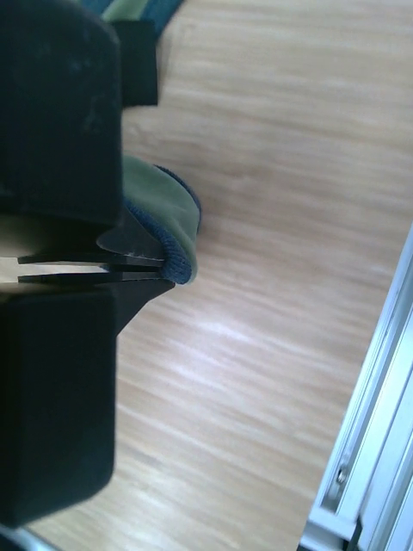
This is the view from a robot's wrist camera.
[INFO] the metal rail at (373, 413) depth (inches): 6.7
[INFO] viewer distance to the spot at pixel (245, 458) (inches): 6.8
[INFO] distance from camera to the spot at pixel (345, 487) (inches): 7.0
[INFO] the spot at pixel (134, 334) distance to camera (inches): 7.5
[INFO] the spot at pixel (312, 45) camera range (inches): 6.3
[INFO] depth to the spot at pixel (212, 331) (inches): 7.0
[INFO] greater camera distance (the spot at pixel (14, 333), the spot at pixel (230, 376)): spot at pixel (230, 376)
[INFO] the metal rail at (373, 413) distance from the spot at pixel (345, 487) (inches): 1.7
